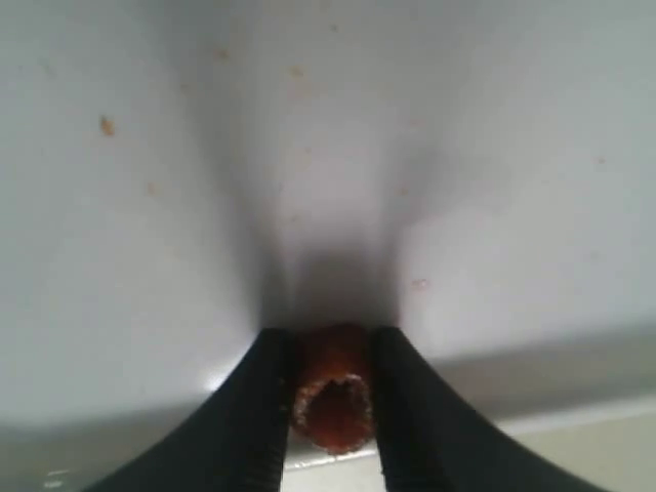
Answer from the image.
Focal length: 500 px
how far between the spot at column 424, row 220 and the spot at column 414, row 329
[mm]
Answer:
Around 28mm.
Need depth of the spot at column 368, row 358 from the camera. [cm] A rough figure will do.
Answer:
Around 11cm.
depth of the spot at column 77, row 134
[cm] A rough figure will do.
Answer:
Around 10cm.
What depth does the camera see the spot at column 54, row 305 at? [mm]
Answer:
Around 112mm.
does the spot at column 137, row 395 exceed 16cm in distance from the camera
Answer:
No.
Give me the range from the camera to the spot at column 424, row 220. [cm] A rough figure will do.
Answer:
Around 11cm.
